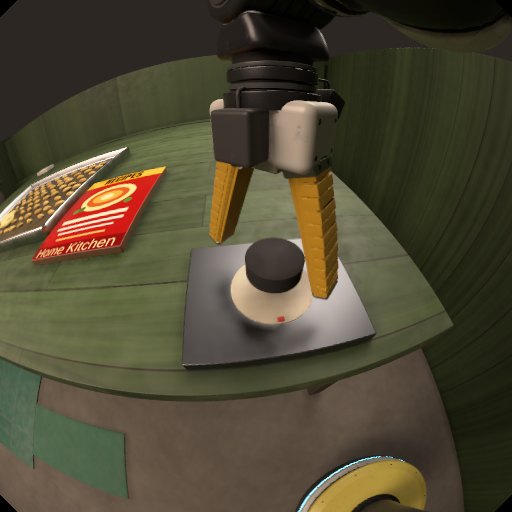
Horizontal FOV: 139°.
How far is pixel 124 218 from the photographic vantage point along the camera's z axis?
0.39 meters

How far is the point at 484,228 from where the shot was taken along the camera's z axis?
0.47m

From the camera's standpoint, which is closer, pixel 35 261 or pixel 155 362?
pixel 155 362

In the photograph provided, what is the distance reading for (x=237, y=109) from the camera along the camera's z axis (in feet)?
0.32

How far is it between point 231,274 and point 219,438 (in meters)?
0.81

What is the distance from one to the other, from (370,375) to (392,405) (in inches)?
7.99

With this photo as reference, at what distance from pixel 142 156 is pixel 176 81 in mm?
1105

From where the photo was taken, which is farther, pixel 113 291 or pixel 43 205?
pixel 43 205

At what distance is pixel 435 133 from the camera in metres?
0.61

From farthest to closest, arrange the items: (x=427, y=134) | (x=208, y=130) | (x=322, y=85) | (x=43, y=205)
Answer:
(x=322, y=85) > (x=208, y=130) > (x=427, y=134) > (x=43, y=205)

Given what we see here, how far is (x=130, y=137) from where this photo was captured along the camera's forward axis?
138.3cm

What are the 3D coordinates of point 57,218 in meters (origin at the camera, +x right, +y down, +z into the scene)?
(-0.572, -0.108, 0.410)

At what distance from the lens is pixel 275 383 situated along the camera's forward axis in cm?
19.1

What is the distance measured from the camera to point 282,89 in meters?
0.10

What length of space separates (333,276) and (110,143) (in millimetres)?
2062

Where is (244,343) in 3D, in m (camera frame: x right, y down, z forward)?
(-0.012, 0.091, 0.207)

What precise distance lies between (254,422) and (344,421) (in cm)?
38.8

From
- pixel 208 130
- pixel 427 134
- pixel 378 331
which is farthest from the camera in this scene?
pixel 208 130

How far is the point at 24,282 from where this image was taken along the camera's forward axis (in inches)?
10.68

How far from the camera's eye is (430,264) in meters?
0.81

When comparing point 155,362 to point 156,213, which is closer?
point 155,362

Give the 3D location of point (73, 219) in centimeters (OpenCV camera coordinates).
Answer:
(-48.6, -9.7, 40.8)

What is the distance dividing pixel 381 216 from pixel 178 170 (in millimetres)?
1212
